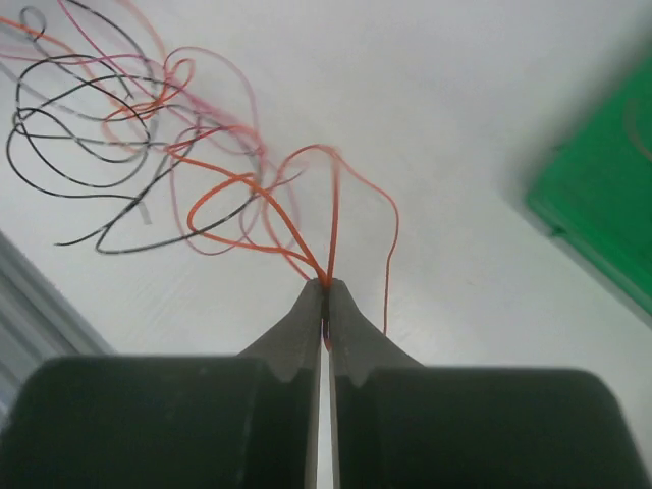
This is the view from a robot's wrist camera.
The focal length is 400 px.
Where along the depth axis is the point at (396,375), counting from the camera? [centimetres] Roughly 3.3 cm from the viewpoint.
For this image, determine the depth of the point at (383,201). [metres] 0.360 m from the camera.
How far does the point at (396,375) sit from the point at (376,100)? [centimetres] Roughly 37.1 cm.
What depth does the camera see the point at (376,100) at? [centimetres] The point at (376,100) sits about 37.0 cm away.
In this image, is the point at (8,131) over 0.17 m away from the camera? Yes
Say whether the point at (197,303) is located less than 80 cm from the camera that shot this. Yes
